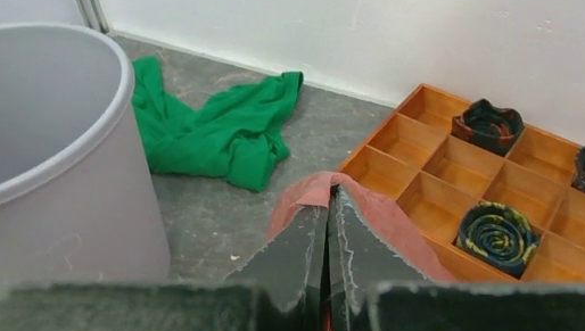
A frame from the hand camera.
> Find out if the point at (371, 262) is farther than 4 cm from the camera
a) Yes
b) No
a)
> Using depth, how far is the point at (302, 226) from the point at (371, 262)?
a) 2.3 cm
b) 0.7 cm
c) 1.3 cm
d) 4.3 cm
a)
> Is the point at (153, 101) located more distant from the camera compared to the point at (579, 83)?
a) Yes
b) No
a)
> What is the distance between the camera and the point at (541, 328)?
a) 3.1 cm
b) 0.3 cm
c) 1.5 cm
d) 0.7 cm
a)
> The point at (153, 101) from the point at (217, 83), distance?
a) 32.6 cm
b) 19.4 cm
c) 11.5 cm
c)
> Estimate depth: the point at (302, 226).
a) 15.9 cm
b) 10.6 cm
b)
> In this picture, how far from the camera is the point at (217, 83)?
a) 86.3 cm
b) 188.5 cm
a)
